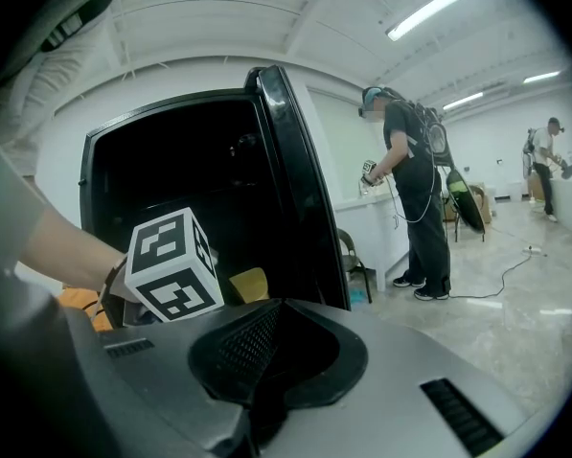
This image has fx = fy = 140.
### Please report the distance between the lens and the point at 398,225.
The camera sees the point at 398,225 at a depth of 1.099 meters.

### Seen from the camera, which is farther off, the point at 263,137 or the point at 349,203?
In this photo, of the point at 263,137 and the point at 349,203, the more distant one is the point at 349,203.

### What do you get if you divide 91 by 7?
13

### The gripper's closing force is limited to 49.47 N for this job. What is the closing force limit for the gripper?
49.47 N

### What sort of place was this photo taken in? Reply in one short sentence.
It is a bright indoor room with white walls and long ceiling lights.

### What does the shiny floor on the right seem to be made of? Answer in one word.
Marble

### So is the point at 298,112 further from the camera than 0.35 meters, would you say? (yes/no)
No.

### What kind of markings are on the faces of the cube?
Black-and-white square marker patterns

### How far away does the point at 416,240 sit from the point where this was shot?
The point at 416,240 has a depth from the camera of 0.744 meters.

